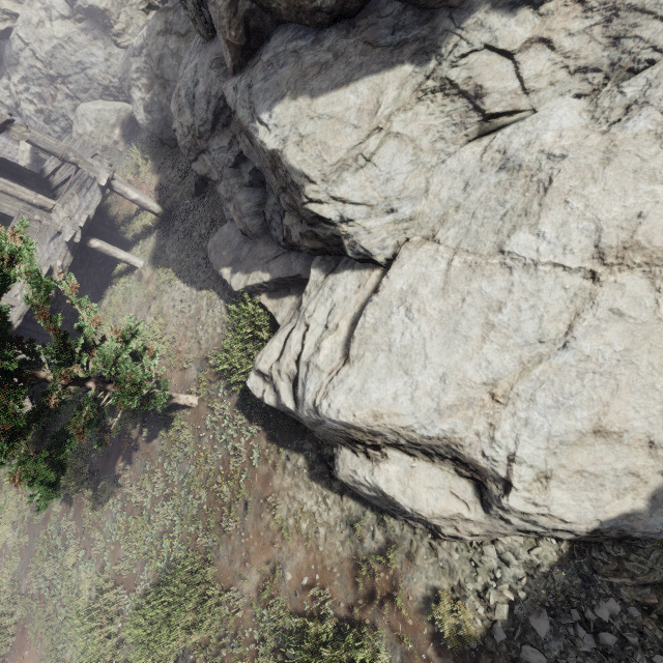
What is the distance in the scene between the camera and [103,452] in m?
10.8

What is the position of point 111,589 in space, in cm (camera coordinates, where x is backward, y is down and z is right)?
(-857, 668, -569)

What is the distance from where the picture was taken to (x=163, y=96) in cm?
1319

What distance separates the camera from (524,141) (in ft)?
13.6

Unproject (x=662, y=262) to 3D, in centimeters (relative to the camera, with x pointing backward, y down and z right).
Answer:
(-331, -69, 331)

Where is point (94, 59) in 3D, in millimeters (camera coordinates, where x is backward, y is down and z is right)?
(-17469, -14330, -12474)

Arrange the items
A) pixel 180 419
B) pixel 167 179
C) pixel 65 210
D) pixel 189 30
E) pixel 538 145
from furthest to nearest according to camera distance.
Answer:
1. pixel 167 179
2. pixel 65 210
3. pixel 189 30
4. pixel 180 419
5. pixel 538 145

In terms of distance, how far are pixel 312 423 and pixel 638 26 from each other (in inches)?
244

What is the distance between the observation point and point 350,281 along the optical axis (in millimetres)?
5305

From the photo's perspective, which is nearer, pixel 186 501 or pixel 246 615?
pixel 246 615

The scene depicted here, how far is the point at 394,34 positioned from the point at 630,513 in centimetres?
665

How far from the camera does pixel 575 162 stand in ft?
12.1

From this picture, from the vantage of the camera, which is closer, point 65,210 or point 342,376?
point 342,376

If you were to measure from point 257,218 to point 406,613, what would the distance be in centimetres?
801

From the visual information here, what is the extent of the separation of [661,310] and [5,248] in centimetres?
865

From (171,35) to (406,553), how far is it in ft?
55.2

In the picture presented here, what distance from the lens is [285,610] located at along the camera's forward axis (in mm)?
5773

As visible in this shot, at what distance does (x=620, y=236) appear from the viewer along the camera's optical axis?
11.3 ft

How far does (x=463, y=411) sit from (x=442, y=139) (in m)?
3.81

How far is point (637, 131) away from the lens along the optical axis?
3455mm

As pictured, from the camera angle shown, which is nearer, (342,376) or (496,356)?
(496,356)

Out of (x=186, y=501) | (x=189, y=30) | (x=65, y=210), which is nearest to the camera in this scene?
(x=186, y=501)

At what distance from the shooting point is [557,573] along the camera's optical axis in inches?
158
